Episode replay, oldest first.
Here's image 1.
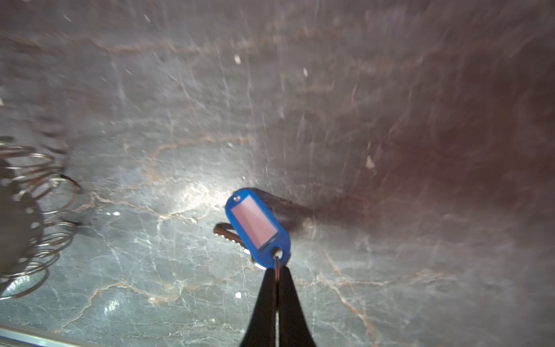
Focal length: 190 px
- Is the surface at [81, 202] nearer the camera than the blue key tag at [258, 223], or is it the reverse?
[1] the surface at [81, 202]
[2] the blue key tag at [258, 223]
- 2
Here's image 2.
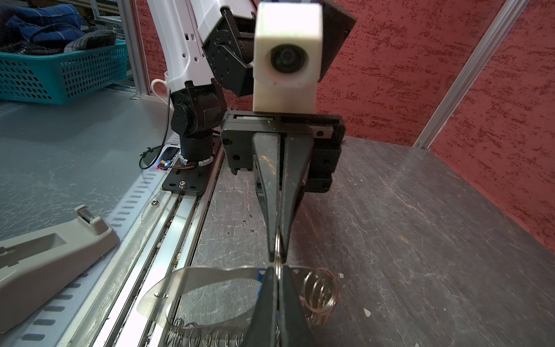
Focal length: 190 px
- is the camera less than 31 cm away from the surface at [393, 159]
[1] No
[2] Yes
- 1
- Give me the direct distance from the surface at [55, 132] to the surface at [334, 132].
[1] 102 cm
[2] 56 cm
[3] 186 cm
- 2
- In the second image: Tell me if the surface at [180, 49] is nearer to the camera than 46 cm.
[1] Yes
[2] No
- 1
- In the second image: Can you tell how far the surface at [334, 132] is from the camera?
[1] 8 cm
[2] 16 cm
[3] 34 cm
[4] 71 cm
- 2
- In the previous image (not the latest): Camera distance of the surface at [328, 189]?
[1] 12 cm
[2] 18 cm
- 1
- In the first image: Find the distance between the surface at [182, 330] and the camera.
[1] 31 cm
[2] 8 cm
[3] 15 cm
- 3
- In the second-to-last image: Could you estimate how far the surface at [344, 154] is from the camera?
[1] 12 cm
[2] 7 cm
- 1
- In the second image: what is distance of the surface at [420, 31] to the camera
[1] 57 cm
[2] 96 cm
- 1
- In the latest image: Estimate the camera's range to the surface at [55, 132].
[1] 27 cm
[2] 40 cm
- 2
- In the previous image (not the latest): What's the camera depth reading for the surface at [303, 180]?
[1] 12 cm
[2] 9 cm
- 1
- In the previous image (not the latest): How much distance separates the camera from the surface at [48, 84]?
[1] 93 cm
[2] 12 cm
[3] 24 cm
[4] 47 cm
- 2
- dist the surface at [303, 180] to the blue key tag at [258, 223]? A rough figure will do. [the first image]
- 4 cm
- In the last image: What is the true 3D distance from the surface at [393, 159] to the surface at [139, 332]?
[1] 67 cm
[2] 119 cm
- 1
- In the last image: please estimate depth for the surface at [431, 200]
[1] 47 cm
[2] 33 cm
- 1
